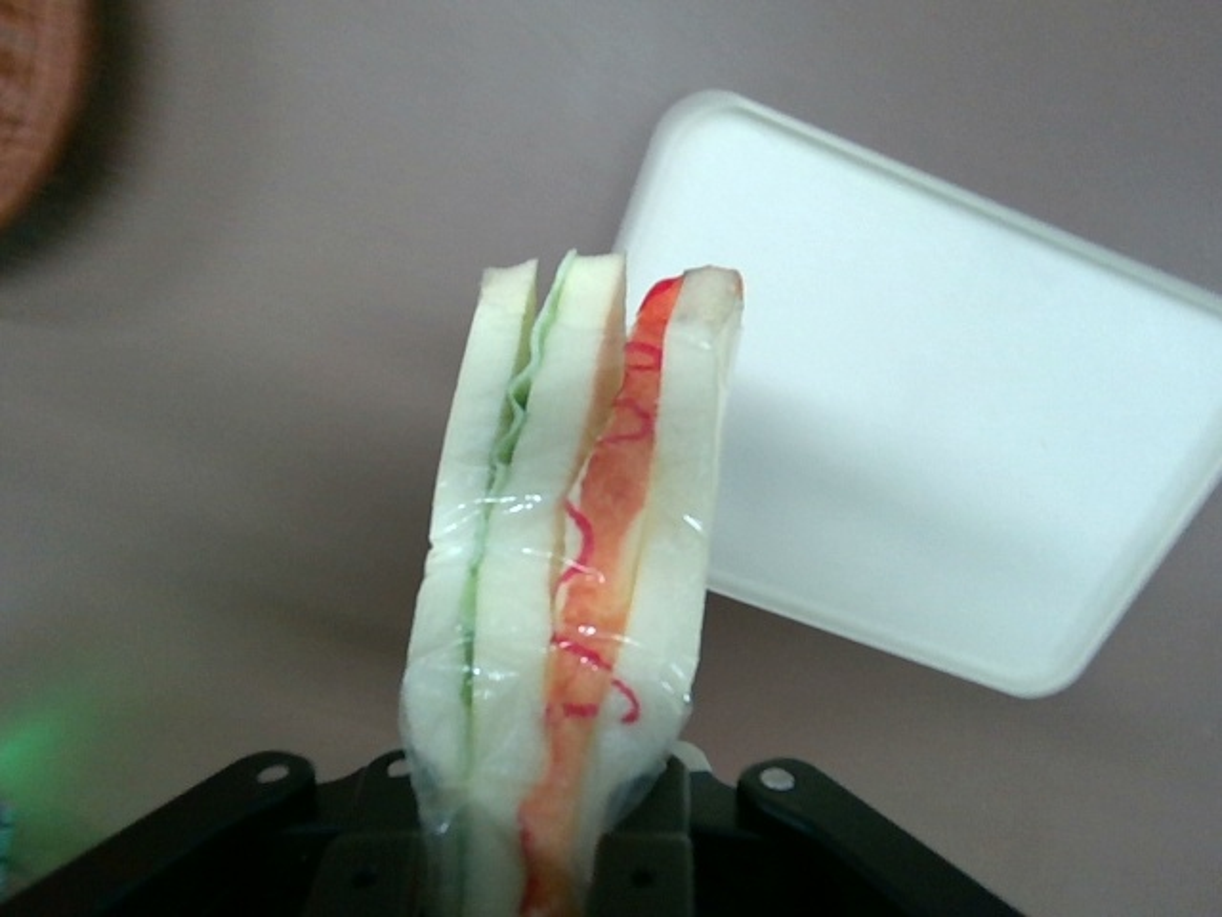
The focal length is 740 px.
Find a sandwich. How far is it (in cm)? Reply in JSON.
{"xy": [575, 575], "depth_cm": 10.3}
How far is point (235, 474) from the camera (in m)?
0.46
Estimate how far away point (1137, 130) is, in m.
0.38
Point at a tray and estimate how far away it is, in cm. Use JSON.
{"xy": [936, 440], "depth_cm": 44.0}
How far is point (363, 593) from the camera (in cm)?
48.7
